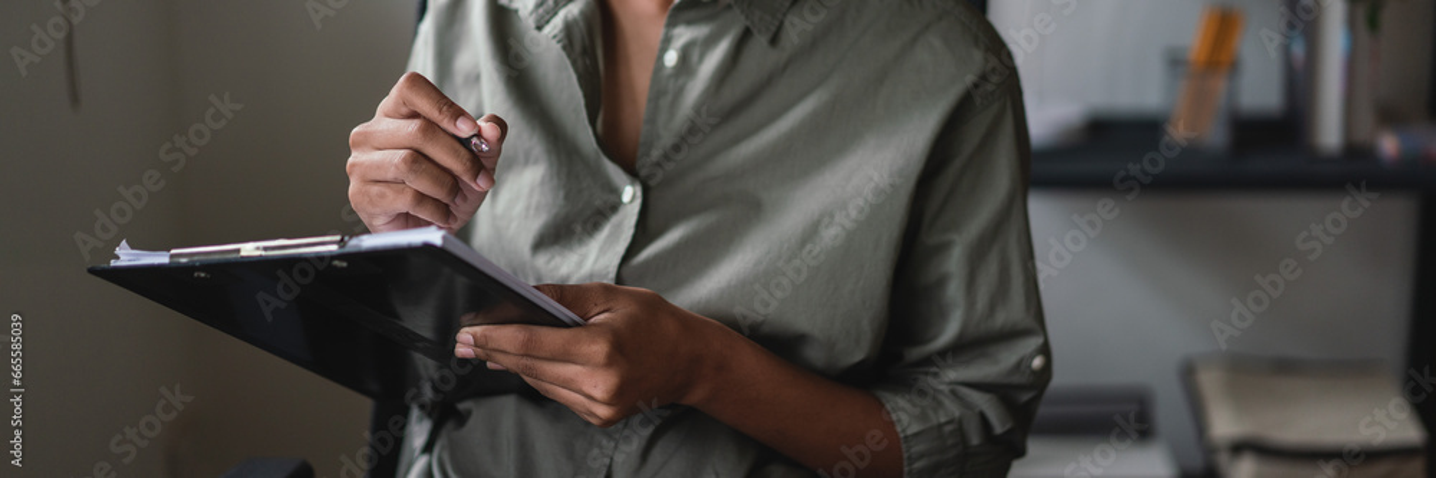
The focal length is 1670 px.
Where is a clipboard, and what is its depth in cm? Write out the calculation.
Position in the image: (342, 300)
Endpoints: (92, 270), (579, 322)
Size in pixels = √((579 − 92)² + (322 − 270)²) = 490 px
Physical size ≈ 25.5 cm
Distance = focal length × physical size ÷ size in pixels = 1670 × 25.5 ÷ 490 = 86.9 cm
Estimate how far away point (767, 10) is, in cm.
108.4
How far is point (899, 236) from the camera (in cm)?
106.3
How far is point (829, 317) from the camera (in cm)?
107.5
